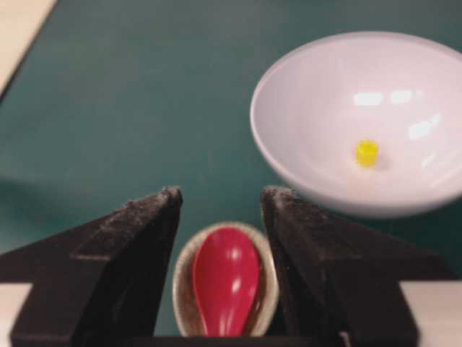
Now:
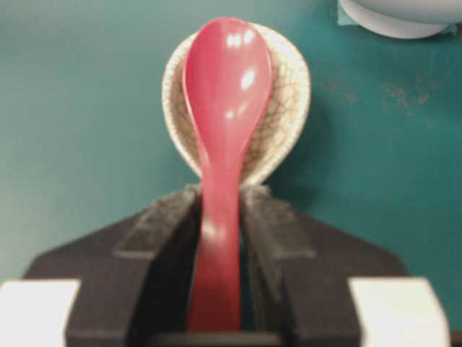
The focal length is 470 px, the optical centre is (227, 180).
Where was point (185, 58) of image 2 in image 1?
[189, 259]
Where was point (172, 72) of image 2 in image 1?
[179, 272]
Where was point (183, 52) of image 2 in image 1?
[188, 254]
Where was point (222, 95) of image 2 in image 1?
[214, 292]
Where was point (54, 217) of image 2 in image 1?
out of view
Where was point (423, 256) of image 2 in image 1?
out of view
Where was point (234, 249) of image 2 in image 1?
out of view
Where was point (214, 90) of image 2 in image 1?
[209, 287]
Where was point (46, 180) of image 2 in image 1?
out of view
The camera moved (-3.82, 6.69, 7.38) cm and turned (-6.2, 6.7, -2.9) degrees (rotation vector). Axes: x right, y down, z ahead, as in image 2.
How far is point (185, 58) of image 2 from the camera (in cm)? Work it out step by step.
In image 1: (189, 259)
Lens distortion: small
Without the rotation = (189, 259) rotated by (6.2, -6.7, 2.9) degrees = (131, 205)
Disparity in y = 205 - 58 = 147 px
Pixels from centre = 205 - 180 = 25 px
Depth = (focal length * move down - pixels from centre * move ahead) / disparity = (470 * 6.69 - 25 * 7.38) / 147 = (3144.3 - 184.5) / 147 = 2959.8 / 147 = 20.1 cm
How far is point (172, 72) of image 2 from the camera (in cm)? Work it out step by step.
In image 1: (179, 272)
Lens distortion: small
Without the rotation = (179, 272) rotated by (6.2, -6.7, 2.9) degrees = (120, 217)
Disparity in y = 217 - 72 = 145 px
Pixels from centre = 217 - 180 = 37 px
Depth = (focal length * move down - pixels from centre * move ahead) / disparity = (470 * 6.69 - 37 * 7.38) / 145 = (3144.3 - 273.06) / 145 = 2871.24 / 145 = 19.8 cm
